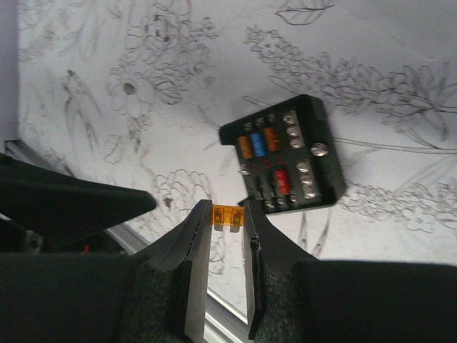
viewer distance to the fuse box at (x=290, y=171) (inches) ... 9
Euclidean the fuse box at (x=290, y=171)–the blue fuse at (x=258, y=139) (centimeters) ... 4
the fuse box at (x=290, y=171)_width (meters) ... 0.08
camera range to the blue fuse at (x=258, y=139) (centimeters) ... 23
